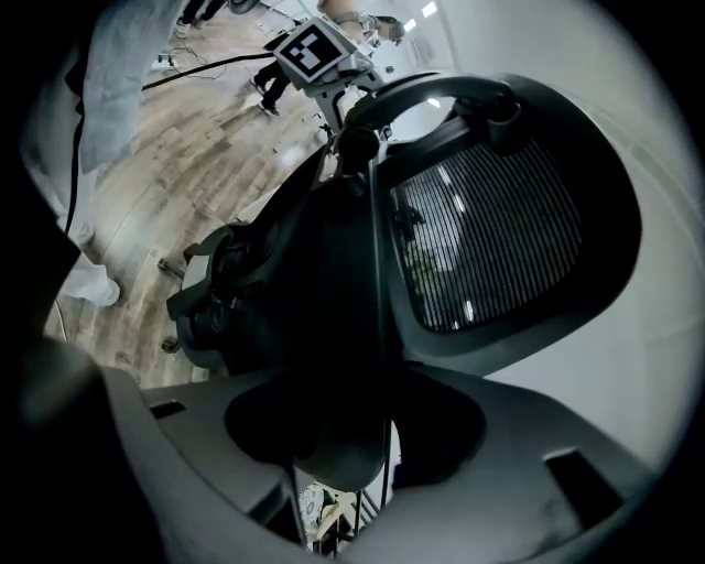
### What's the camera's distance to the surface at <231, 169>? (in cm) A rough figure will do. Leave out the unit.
90

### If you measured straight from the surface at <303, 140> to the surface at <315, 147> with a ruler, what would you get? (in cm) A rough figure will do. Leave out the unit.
27

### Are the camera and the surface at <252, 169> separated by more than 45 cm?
yes

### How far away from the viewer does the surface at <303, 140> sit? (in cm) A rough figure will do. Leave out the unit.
172

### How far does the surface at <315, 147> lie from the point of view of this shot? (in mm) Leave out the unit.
1956

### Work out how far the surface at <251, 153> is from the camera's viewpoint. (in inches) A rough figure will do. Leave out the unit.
41

